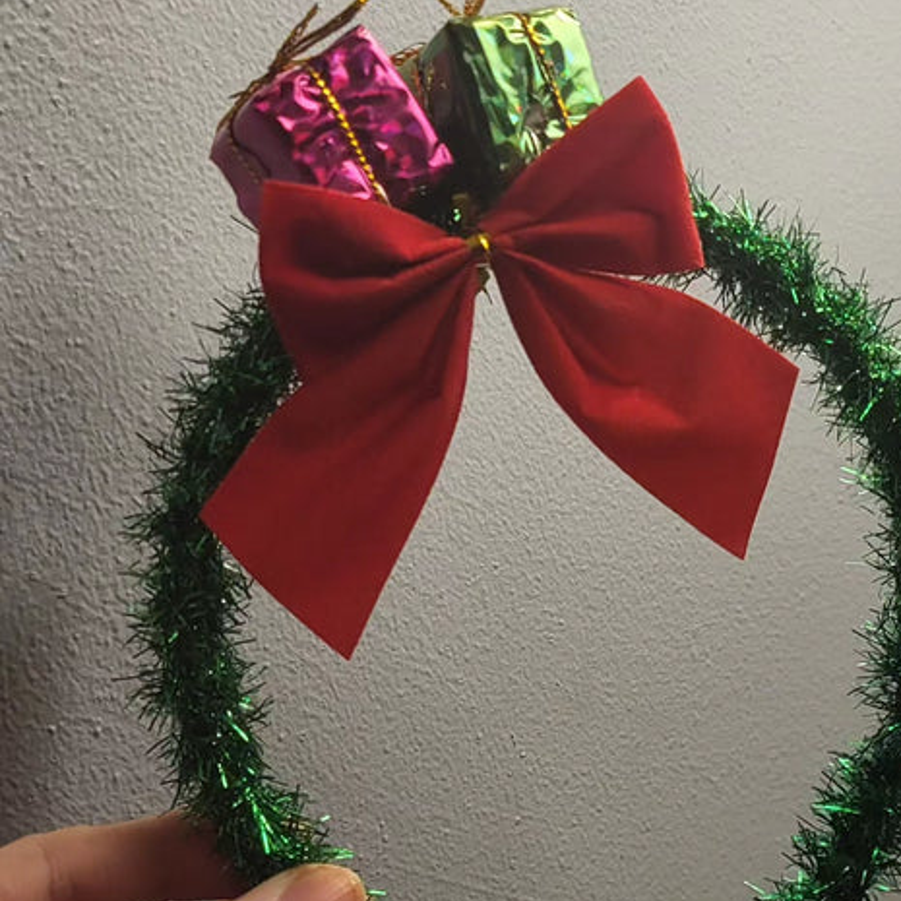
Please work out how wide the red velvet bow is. around 9.9 cm
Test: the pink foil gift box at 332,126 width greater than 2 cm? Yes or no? yes
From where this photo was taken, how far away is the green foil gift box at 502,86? around 35.3 cm
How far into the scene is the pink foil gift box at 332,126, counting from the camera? around 34.5 cm
